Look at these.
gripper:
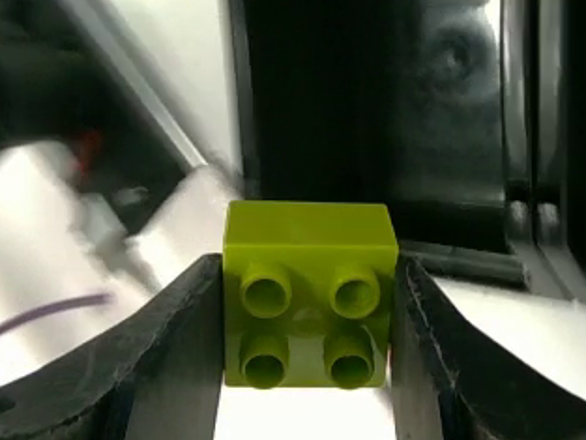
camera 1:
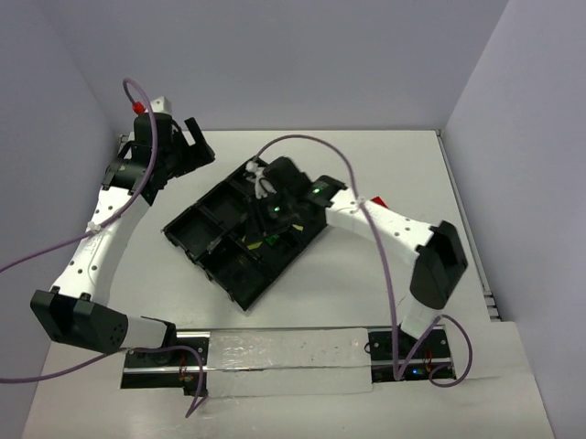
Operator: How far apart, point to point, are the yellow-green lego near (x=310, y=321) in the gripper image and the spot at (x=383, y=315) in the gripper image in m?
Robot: 0.014 metres
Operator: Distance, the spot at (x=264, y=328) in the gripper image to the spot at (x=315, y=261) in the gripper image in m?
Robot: 0.017 metres
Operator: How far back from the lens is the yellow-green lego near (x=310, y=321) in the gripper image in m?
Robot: 0.140 metres
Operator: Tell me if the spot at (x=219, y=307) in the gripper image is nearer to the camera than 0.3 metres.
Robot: yes
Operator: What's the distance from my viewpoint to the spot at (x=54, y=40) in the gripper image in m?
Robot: 0.440 metres
